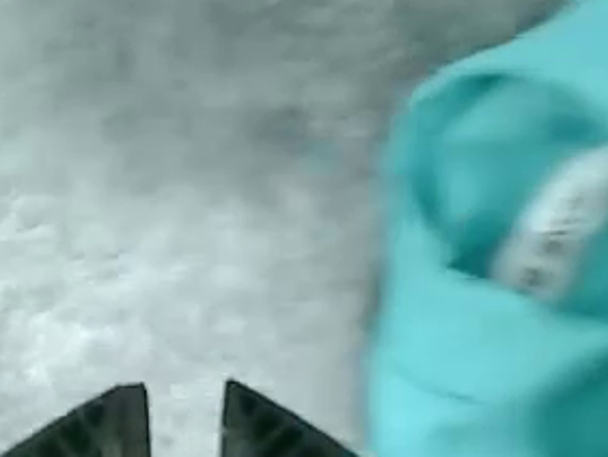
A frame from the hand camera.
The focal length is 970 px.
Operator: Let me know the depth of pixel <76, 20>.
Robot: Close to 0.148 m.
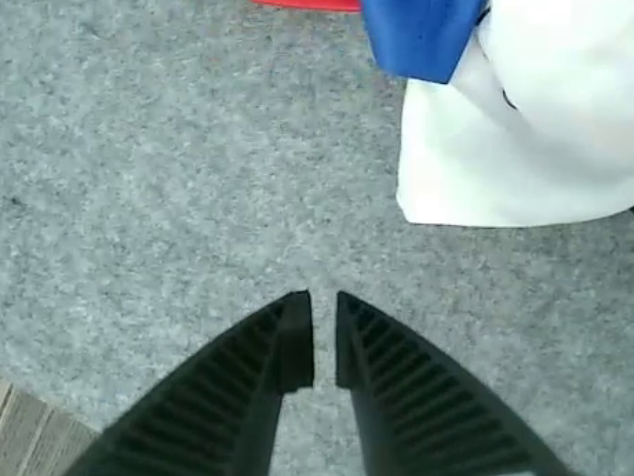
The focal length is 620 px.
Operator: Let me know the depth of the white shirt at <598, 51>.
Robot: Close to 0.155 m.
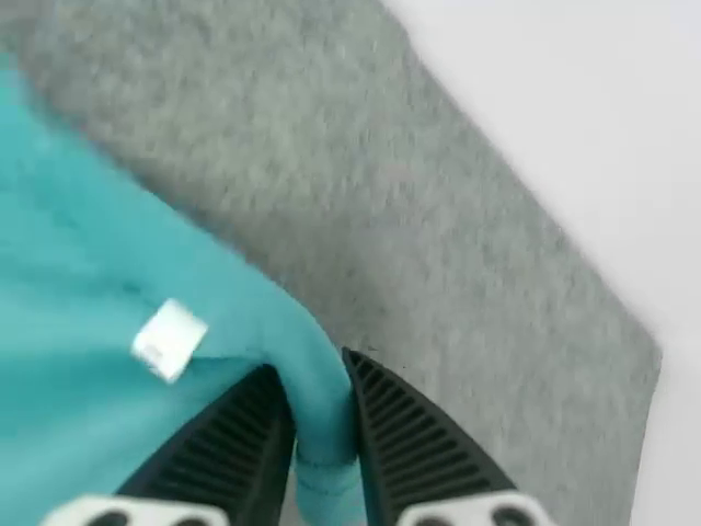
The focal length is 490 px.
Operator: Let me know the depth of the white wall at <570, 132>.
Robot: Close to 0.347 m.
